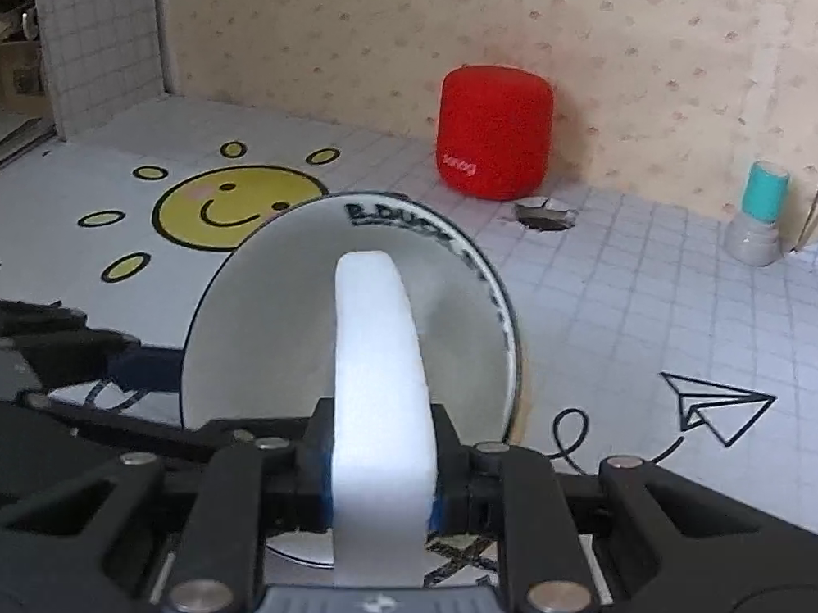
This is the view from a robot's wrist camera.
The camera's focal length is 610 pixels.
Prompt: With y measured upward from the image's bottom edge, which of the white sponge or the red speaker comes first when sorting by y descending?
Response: The red speaker.

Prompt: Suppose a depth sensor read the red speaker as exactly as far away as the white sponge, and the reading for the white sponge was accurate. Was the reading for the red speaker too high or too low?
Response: Too low.

